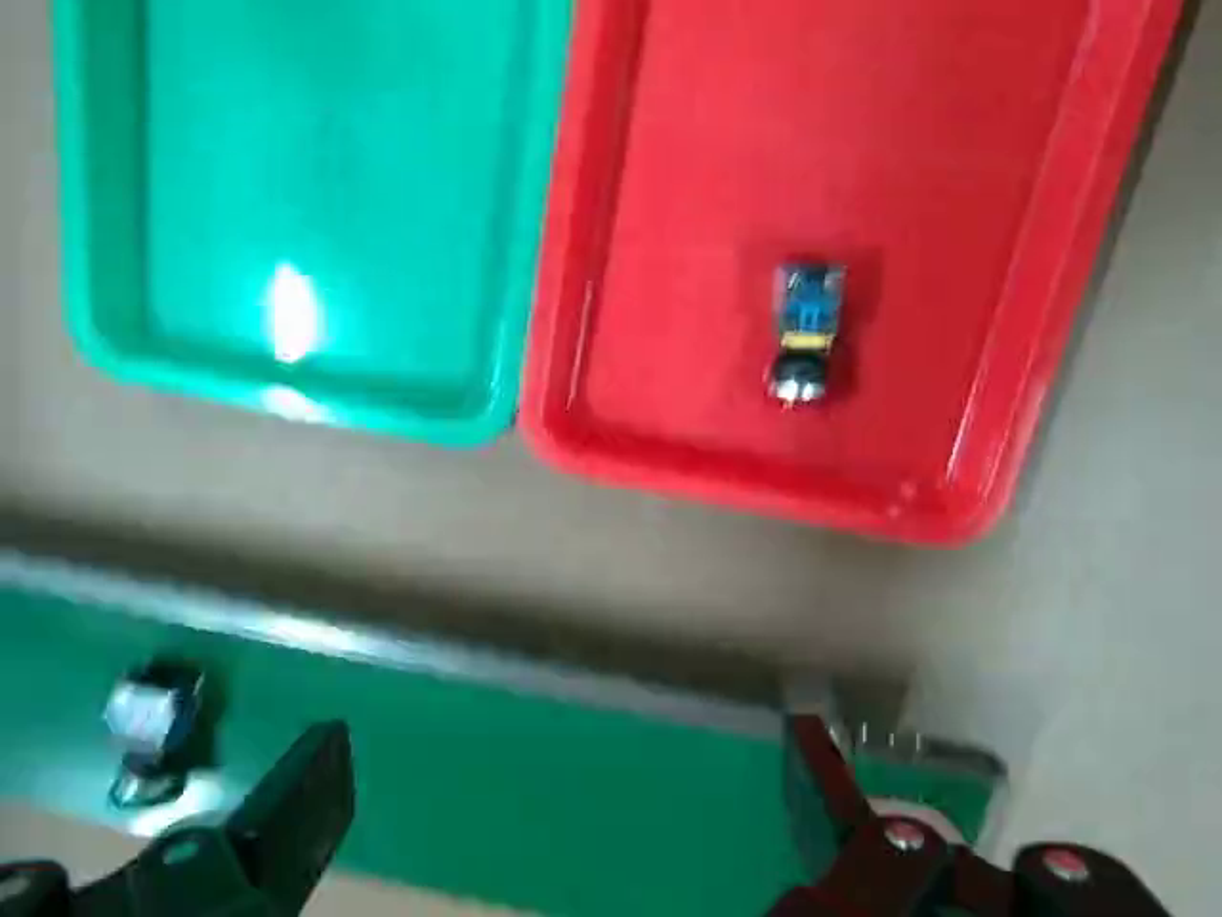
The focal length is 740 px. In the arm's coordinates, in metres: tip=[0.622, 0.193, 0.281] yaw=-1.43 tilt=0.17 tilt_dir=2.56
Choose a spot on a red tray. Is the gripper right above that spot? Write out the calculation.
Red tray: pixel (930, 144)
Going straight down, the gripper lands at: (652, 446)
Error right in the picture ≈ 0.139 m
Error up in the picture ≈ 0.155 m
Picture right, in the arm's axes = (cos(yaw), sin(yaw)) = (cos(-1.43), sin(-1.43)) = (0.140, -0.990)
Picture up, in the arm's axes = (-sin(yaw), cos(yaw)) = (0.990, 0.140)
Move = error right × picture right + error up × picture up = 0.139 × (0.140, -0.990) + 0.155 × (0.990, 0.140) = (0.173, -0.116) m
New position = tip + move = (0.622, 0.193) + (0.173, -0.116) = (0.795, 0.077) m
Length of the move = √(0.173² + (-0.116)²) = 0.208 m
Lined up (within 0.02 m)? 0.208 ≥ 0.02, so no
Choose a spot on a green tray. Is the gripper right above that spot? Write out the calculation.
Green tray: pixel (308, 180)
Going straight down, the gripper lands at: (652, 446)
Error right in the picture ≈ -0.190 m
Error up in the picture ≈ 0.146 m
Picture right, in the arm's axes = (cos(yaw), sin(yaw)) = (cos(-1.43), sin(-1.43)) = (0.140, -0.990)
Picture up, in the arm's axes = (-sin(yaw), cos(yaw)) = (0.990, 0.140)
Move = error right × picture right + error up × picture up = -0.190 × (0.140, -0.990) + 0.146 × (0.990, 0.140) = (0.118, 0.209) m
New position = tip + move = (0.622, 0.193) + (0.118, 0.209) = (0.740, 0.402) m
Length of the move = √(0.118² + 0.209²) = 0.240 m
Lined up (within 0.02 m)? 0.240 ≥ 0.02, so no
